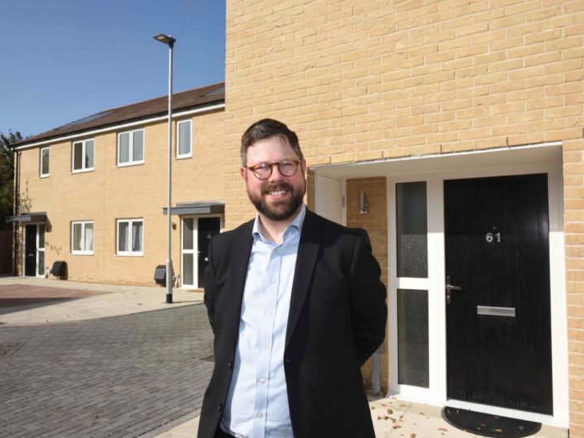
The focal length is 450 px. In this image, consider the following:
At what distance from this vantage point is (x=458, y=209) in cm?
463

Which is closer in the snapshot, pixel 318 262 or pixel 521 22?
pixel 318 262

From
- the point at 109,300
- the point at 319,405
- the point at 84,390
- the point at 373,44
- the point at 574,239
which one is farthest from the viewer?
the point at 109,300

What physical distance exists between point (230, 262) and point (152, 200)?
15.4 m

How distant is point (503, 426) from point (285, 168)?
352cm

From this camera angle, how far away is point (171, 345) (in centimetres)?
790

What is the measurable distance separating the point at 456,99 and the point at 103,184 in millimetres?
17073

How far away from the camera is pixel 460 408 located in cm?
445

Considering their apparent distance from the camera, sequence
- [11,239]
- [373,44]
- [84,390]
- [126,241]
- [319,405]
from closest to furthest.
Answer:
[319,405], [373,44], [84,390], [126,241], [11,239]

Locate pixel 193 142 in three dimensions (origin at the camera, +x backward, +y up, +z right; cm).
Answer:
(-1568, 266, -342)

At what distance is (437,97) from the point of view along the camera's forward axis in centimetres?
386

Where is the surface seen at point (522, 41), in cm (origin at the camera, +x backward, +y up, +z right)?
(-356, 140, 182)

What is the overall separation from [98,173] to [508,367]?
1767 centimetres

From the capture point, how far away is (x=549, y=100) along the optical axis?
344 centimetres

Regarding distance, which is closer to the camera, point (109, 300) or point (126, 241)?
point (109, 300)

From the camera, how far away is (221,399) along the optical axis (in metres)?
1.85

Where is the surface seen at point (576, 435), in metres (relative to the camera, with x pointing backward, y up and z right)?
(-3.31, -1.58, 2.08)

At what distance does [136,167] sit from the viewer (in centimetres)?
1728

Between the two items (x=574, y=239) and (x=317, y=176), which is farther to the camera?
(x=317, y=176)

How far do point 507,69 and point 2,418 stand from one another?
222 inches

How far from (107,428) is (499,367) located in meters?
3.78

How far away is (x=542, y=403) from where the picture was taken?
4.16 meters

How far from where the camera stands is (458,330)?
4.54m
